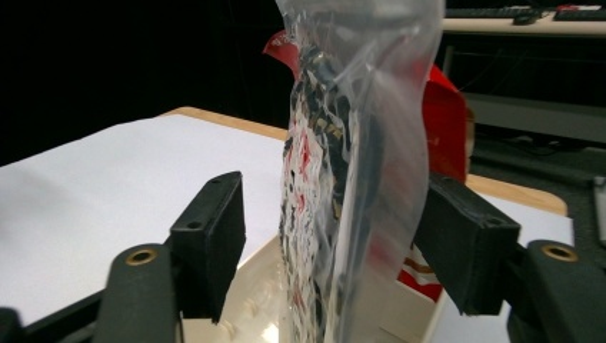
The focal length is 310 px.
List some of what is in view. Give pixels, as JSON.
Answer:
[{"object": "bag", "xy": [350, 143]}]

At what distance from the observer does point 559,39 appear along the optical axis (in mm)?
931

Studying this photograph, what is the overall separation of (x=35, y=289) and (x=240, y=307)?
0.714 ft

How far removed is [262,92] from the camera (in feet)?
5.624

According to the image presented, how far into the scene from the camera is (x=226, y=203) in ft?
0.267

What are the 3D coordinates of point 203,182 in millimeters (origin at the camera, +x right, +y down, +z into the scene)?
(-143, 15, 450)

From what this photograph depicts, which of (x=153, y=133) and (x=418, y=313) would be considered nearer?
(x=418, y=313)

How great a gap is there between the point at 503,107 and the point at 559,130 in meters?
0.258

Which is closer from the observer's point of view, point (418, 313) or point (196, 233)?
point (196, 233)

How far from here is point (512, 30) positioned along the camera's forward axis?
95.7cm

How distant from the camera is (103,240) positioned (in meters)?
0.355

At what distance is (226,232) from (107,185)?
0.462m

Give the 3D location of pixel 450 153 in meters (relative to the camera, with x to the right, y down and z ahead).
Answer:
(0.069, -0.008, 0.145)

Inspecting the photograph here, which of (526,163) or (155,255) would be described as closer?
(155,255)

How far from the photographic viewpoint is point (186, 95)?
1453mm

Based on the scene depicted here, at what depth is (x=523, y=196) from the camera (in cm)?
41.4

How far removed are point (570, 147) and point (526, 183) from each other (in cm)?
49.9

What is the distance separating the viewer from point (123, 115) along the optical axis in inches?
47.98
